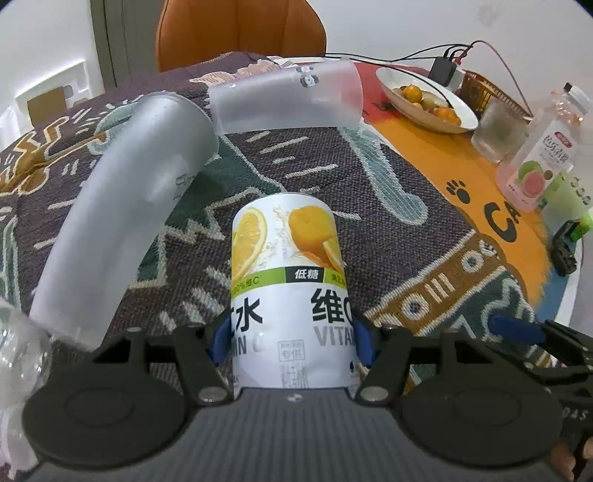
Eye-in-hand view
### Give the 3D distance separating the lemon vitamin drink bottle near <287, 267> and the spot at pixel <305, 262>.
Approximately 0.8 cm

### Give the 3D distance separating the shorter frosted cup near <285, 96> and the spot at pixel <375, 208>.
Approximately 13.8 cm

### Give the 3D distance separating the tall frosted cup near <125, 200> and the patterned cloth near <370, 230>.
Approximately 19.1 cm

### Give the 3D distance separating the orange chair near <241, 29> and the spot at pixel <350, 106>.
Approximately 54.5 cm

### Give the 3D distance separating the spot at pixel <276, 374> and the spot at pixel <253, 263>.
Approximately 5.1 cm

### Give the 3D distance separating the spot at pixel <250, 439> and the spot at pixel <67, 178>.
Approximately 30.5 cm

